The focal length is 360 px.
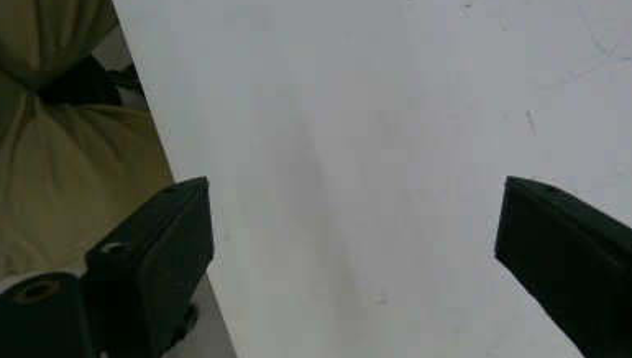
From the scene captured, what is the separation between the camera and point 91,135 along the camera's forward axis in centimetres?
36.0

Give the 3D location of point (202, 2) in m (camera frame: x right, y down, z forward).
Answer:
(-0.075, -0.117, 0.234)

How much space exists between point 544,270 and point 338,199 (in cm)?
15.9

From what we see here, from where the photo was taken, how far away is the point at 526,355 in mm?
234

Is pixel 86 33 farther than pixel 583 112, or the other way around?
pixel 86 33

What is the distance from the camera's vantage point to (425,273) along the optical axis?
0.234m

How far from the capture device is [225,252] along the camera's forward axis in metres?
0.231

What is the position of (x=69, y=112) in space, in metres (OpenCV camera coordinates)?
(-0.262, -0.071, 0.381)

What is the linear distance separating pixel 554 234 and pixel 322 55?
0.192 meters

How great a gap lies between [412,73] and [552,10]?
0.109 meters

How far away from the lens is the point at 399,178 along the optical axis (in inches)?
9.25

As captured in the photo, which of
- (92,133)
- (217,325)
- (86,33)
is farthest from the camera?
(217,325)

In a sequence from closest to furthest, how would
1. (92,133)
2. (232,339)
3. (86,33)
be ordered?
1. (232,339)
2. (92,133)
3. (86,33)

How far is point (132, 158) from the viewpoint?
356mm

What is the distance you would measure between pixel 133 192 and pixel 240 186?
17.5 cm

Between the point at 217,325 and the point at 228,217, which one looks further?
the point at 217,325

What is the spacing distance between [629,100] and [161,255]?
1.011 feet

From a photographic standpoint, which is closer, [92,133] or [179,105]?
[179,105]

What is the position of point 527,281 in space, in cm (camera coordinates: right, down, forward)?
(5.1, 2.5, 8.5)

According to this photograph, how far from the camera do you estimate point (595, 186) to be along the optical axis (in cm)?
23.9

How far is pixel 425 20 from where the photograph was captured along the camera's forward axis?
0.783 feet

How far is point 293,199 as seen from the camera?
23.3cm

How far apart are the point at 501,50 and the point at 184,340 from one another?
2.796 ft
